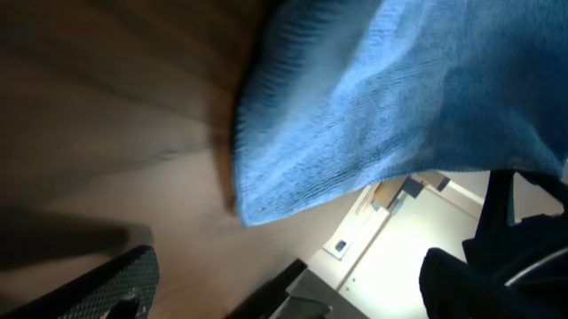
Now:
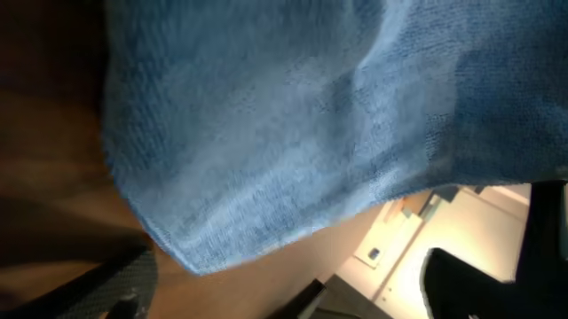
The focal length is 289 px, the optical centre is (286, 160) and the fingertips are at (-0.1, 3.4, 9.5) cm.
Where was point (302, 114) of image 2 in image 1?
[336, 106]
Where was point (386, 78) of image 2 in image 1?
[394, 82]
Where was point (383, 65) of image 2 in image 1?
[393, 72]
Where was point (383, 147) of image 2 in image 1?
[387, 136]
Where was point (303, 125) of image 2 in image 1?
[336, 114]
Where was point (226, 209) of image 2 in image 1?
[277, 174]
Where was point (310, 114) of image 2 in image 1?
[341, 106]
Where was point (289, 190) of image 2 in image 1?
[318, 164]
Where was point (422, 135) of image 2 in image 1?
[415, 128]
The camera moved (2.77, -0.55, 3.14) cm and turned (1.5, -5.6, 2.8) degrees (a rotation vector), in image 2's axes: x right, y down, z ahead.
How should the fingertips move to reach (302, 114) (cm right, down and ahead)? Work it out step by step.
Match in image 1: (336, 106)
Lens distortion: small
Without the rotation = (336, 106) rotated by (-1.5, 5.6, -2.8) degrees = (363, 110)
Shift in x = 363 - 302 = 61 px
Pixels from centre = 363 - 286 = 77 px
Depth = (focal length * move right - pixels from centre * move ahead) / shift = (289 * 2.77 - 77 * 3.14) / 61 = (800.53 - 241.78) / 61 = 558.75 / 61 = 9.2 cm
Right of the camera = (x - centre x) * depth / focal length = (302 - 286) * 9.2 / 289 = 0.5 cm
Down from the camera = (y - centre y) * depth / focal length = (114 - 160) * 9.2 / 289 = -1.5 cm
From the fingertips = (right, down, depth) - fingertips = (0.5, -1.5, 9.2) - (-0.1, 3.4, 9.5) = (0.6, -4.9, -0.3) cm
Between the fingers? no
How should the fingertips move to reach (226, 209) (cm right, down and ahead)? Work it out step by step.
Match in image 1: (277, 174)
Lens distortion: small
Without the rotation = (277, 174) rotated by (-1.5, 5.6, -2.8) degrees = (306, 181)
Shift in x = 306 - 226 = 80 px
Pixels from centre = 306 - 286 = 20 px
Depth = (focal length * move right - pixels from centre * move ahead) / shift = (289 * 2.77 - 20 * 3.14) / 80 = (800.53 - 62.8) / 80 = 737.73 / 80 = 9.2 cm
Right of the camera = (x - centre x) * depth / focal length = (226 - 286) * 9.2 / 289 = -1.9 cm
Down from the camera = (y - centre y) * depth / focal length = (209 - 160) * 9.2 / 289 = 1.6 cm
From the fingertips = (right, down, depth) - fingertips = (-1.9, 1.6, 9.2) - (-0.1, 3.4, 9.5) = (-1.8, -1.8, -0.3) cm
Between the fingers? maybe
